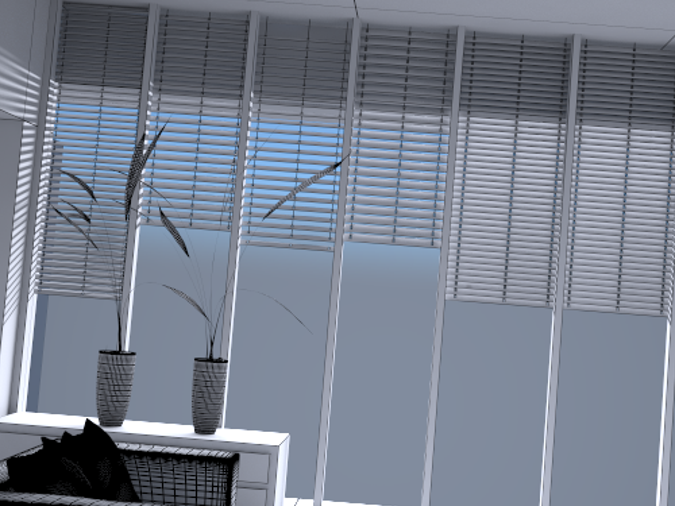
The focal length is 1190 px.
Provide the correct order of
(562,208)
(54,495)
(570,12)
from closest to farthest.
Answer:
(54,495) < (570,12) < (562,208)

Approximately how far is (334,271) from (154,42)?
1.84 meters

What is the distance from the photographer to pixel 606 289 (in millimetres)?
7373

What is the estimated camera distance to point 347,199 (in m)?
7.50

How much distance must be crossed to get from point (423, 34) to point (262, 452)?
280 centimetres

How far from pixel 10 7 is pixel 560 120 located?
11.4 feet

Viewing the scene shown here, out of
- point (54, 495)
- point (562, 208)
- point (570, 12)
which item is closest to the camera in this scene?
point (54, 495)

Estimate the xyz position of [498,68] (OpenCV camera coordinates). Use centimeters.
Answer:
(102, -117, 746)

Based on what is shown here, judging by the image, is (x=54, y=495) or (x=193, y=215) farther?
(x=193, y=215)

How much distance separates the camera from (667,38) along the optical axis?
7234 mm

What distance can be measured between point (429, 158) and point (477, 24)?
88 cm

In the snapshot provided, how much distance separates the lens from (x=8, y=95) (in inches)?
274

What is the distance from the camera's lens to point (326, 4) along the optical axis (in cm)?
714

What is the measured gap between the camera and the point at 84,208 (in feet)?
25.0

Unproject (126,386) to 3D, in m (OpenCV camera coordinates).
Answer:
(-1.23, 0.78, 7.06)

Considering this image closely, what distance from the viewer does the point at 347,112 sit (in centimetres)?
740

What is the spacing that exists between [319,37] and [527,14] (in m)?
1.49

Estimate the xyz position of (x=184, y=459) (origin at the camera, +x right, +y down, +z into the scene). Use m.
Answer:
(-0.69, 0.93, 5.48)

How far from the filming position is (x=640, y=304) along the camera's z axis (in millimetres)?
7368

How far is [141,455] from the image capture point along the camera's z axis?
549cm

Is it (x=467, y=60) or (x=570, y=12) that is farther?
(x=467, y=60)

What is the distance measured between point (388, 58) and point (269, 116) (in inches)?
54.1
